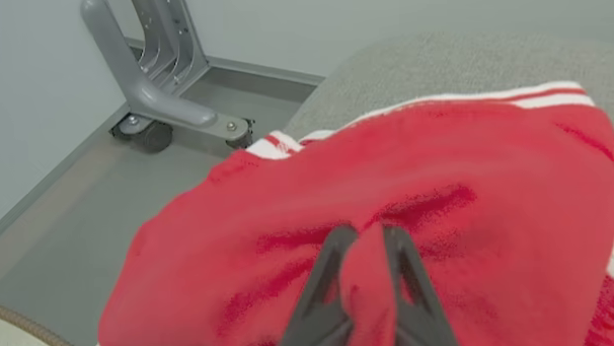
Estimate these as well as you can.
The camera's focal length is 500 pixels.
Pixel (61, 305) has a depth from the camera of 67.1 centimeters.
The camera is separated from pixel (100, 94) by 73.3 centimeters.
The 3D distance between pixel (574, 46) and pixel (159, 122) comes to 70.1 centimeters.
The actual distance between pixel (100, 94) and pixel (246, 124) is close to 21.1 centimeters.
